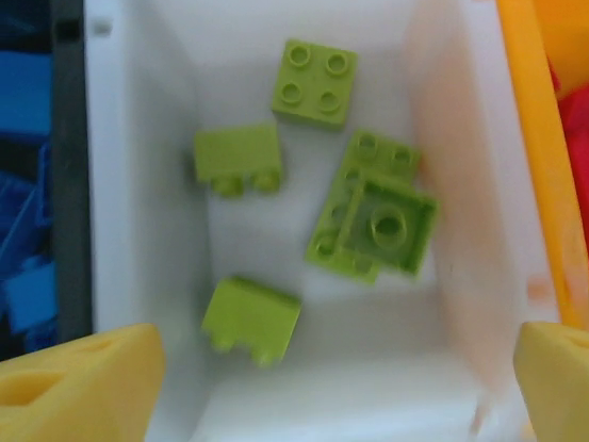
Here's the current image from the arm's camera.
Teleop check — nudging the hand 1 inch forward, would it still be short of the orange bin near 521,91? yes
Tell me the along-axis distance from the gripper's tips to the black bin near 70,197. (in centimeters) About 3.1 centimeters.
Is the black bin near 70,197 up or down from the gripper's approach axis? Move the gripper up.
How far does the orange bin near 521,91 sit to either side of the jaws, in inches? For the orange bin near 521,91: 2.1 inches right.
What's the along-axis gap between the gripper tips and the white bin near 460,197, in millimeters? About 61 millimeters along the axis.
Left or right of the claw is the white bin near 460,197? Easy: right.
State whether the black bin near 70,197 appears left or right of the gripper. Left, I think.
